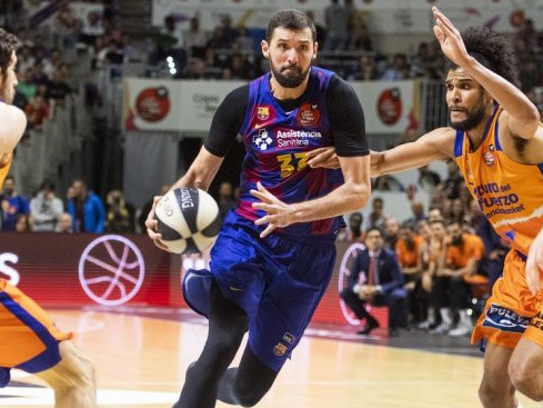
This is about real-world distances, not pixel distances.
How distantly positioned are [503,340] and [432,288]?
9120 millimetres

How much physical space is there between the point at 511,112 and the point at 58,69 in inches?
673

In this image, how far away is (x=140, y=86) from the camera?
2157 cm

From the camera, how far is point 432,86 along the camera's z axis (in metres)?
20.9

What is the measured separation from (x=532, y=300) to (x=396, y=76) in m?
15.9

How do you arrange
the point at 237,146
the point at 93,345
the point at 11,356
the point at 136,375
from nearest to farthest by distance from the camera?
the point at 11,356 → the point at 136,375 → the point at 93,345 → the point at 237,146

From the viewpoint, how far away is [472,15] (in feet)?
79.2

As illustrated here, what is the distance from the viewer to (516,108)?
5575mm

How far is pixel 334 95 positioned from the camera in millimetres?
6107

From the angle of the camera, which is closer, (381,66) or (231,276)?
(231,276)

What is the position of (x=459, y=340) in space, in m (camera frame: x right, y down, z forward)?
(2.18, 1.59, 14.42)

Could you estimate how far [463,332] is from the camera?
14.9 metres

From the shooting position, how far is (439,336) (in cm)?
1487

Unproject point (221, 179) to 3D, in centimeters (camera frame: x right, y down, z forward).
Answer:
(-97, -48, 2410)

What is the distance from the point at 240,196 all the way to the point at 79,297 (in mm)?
11876

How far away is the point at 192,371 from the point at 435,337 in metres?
9.23

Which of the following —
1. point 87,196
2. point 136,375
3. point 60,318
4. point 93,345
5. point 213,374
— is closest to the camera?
point 213,374

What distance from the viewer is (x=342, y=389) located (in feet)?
31.9

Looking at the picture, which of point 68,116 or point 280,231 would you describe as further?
point 68,116

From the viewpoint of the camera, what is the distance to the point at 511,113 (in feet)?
18.4

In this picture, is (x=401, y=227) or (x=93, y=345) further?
(x=401, y=227)

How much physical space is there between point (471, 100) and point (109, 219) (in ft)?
44.9

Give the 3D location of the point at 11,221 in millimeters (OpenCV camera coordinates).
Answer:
(-3827, 262, 18188)
